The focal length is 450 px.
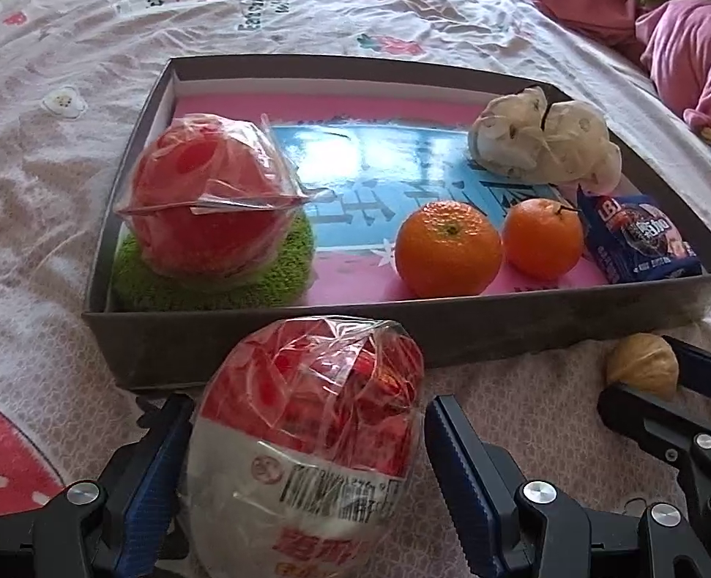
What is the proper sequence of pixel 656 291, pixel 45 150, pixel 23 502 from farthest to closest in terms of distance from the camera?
pixel 45 150 → pixel 656 291 → pixel 23 502

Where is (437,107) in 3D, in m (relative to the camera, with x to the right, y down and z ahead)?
(0.063, -0.134, 0.314)

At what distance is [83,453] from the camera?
0.109 meters

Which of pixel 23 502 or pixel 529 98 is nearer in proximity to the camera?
pixel 23 502

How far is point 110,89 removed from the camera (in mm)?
267

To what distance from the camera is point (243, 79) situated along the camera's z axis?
11.05 inches

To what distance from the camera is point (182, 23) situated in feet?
1.237

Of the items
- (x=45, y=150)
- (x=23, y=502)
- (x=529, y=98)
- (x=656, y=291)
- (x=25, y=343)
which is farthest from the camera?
(x=529, y=98)

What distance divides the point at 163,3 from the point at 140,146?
379 mm

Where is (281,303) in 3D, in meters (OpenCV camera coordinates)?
(-0.024, 0.005, 0.143)

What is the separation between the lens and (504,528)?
0.232 ft

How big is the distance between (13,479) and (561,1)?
1.096 meters

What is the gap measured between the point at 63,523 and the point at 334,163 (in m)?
0.212

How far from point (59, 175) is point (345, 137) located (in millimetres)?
167

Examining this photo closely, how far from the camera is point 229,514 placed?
81mm

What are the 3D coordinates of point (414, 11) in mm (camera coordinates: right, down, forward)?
(88, -380, 535)

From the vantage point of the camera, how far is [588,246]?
21.6 centimetres

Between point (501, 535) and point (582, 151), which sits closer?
point (501, 535)

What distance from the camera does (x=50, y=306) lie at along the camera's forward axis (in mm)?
149

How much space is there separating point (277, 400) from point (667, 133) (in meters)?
0.534

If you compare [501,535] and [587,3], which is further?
[587,3]

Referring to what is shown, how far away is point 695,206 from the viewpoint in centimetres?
31.3

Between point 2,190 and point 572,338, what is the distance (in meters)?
0.288
